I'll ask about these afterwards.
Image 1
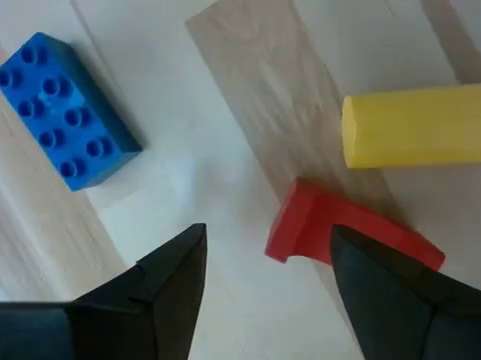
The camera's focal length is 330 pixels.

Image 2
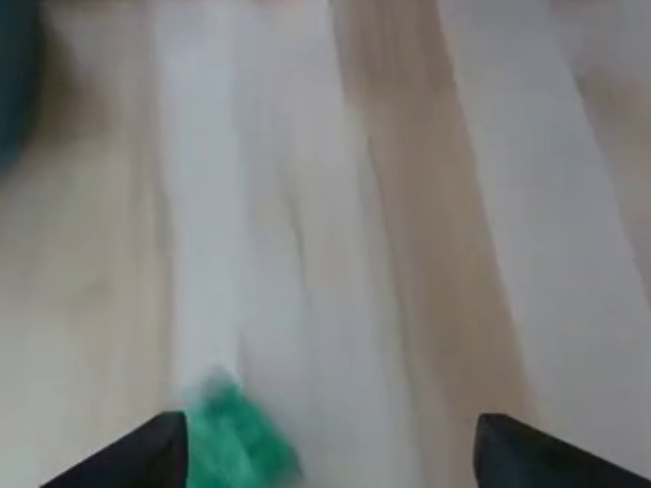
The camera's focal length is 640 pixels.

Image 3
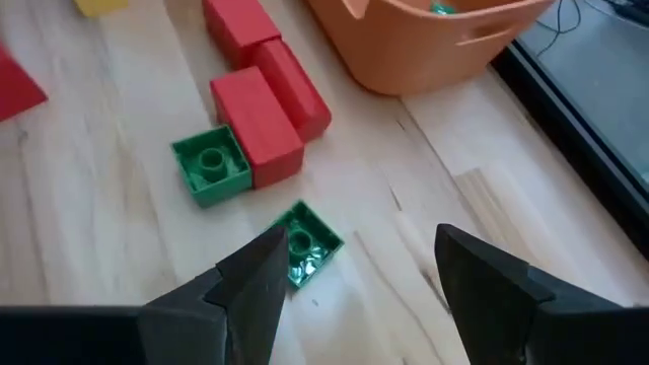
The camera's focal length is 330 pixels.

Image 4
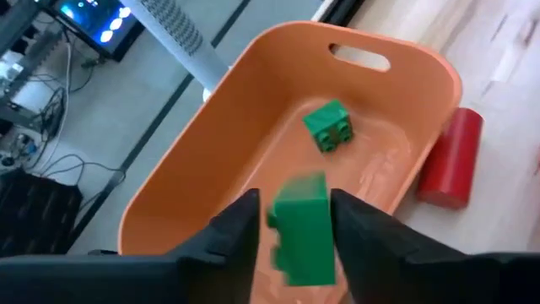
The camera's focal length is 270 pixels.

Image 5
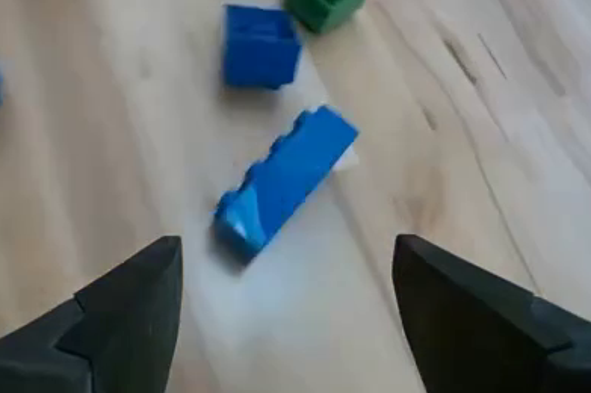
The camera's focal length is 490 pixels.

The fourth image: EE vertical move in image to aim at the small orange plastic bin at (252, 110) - Up
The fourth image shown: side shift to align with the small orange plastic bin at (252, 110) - Left: 2.7 centimeters
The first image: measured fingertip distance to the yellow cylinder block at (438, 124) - 7.0 centimeters
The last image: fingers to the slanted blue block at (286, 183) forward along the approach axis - 7.6 centimeters
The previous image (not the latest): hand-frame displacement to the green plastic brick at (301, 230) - Right: 0.0 centimeters, down: 0.1 centimeters and back: 1.7 centimeters
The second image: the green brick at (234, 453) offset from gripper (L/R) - Left: 2.1 centimeters
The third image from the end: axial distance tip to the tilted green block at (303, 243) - 4.8 centimeters
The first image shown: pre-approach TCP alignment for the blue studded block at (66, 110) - Left: 8.5 centimeters and up: 3.7 centimeters
